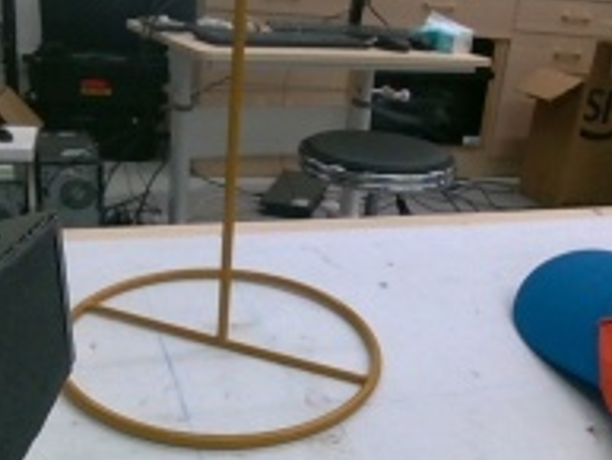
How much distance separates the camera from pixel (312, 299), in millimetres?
approx. 394 millimetres

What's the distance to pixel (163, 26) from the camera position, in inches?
approx. 66.1 inches

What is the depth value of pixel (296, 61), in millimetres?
approx. 1511 millimetres

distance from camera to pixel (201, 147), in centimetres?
approx. 190.5 centimetres

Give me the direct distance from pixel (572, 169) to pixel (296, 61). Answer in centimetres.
approx. 153.3 centimetres

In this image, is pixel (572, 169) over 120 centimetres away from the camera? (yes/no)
yes

